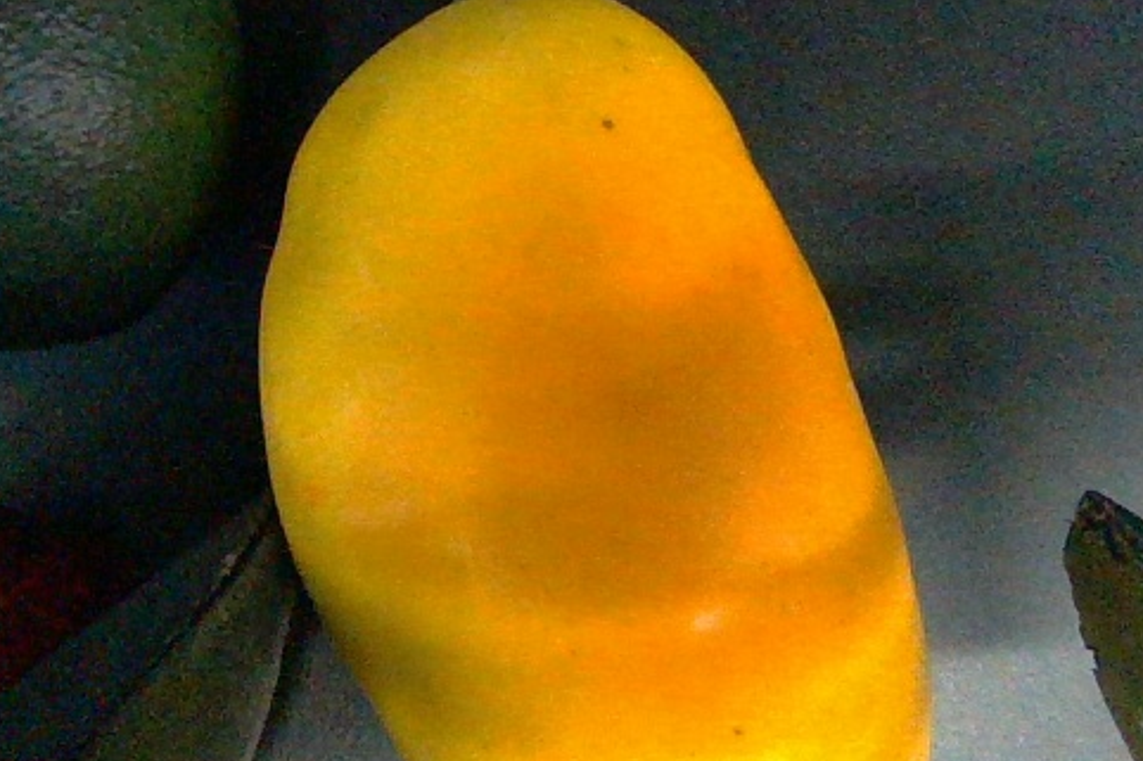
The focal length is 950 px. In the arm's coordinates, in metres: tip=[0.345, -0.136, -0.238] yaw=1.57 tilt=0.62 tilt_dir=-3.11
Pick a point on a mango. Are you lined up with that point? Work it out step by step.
Mango: pixel (584, 437)
Where the gripper would land, going straight down: (656, 516)
Error right in the image ≈ -0.007 m
Error up in the image ≈ 0.010 m
Image right, in the arm's axes = (cos(yaw), sin(yaw)) = (cos(1.57), sin(1.57)) = (0.001, 1.000)
Image up, in the arm's axes = (-sin(yaw), cos(yaw)) = (-1.000, 0.001)
Move = error right · image right + error up · image up = -0.007 · (0.001, 1.000) + 0.010 · (-1.000, 0.001) = (-0.010, -0.007) m
Goal = tip + move = (0.345, -0.136) + (-0.010, -0.007) = (0.335, -0.143) m
Distance to move = √((-0.010)² + (-0.007)²) = 0.012 m
Lined up (within 0.02 m)? 0.012 < 0.02, so yes
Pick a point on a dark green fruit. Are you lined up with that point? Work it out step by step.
Dark green fruit: pixel (1, 32)
Where the gripper would land, going straight down: (656, 516)
Error right in the image ≈ -0.063 m
Error up in the image ≈ 0.046 m
Image right, in the arm's axes = (cos(yaw), sin(yaw)) = (cos(1.57), sin(1.57)) = (0.001, 1.000)
Image up, in the arm's axes = (-sin(yaw), cos(yaw)) = (-1.000, 0.001)
Move = error right · image right + error up · image up = -0.063 · (0.001, 1.000) + 0.046 · (-1.000, 0.001) = (-0.046, -0.063) m
Goal = tip + move = (0.345, -0.136) + (-0.046, -0.063) = (0.299, -0.199) m
Distance to move = √((-0.046)² + (-0.063)²) = 0.078 m
Lined up (within 0.02 m)? 0.078 ≥ 0.02, so no
